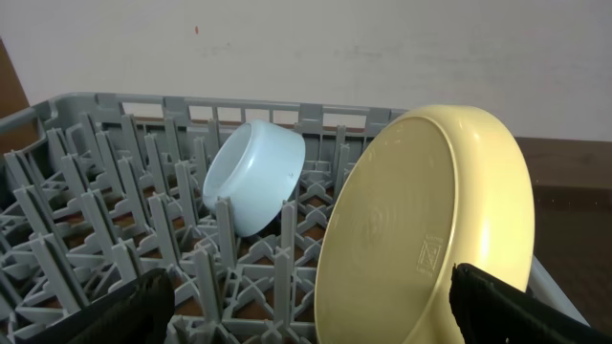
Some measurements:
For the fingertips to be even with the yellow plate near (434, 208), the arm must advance 48 mm.
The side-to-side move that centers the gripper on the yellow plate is 58 mm to the right.
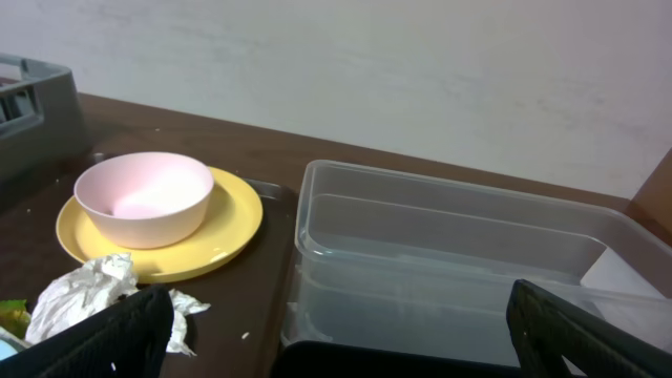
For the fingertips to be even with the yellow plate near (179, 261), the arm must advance 178 mm.
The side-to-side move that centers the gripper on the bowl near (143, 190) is 208 mm to the left.
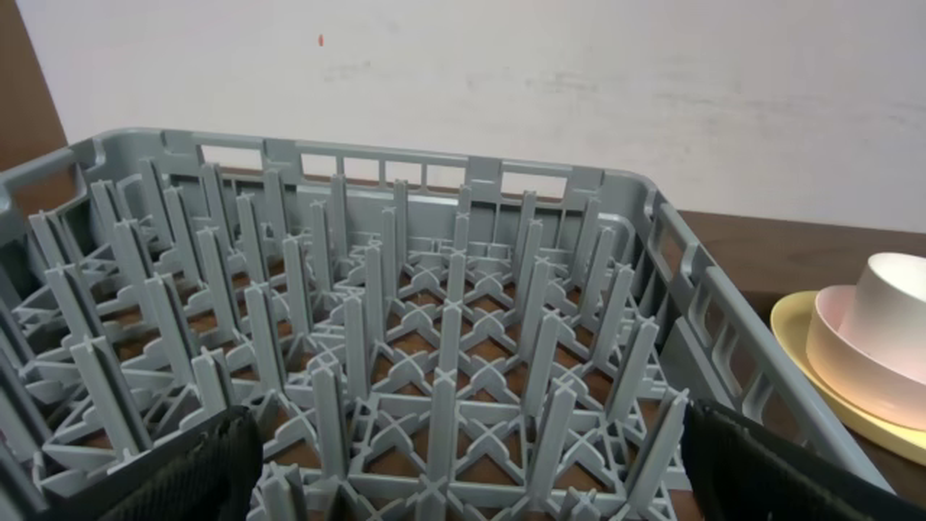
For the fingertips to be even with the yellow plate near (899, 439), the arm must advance 145 mm.
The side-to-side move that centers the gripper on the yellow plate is 273 mm to the right.
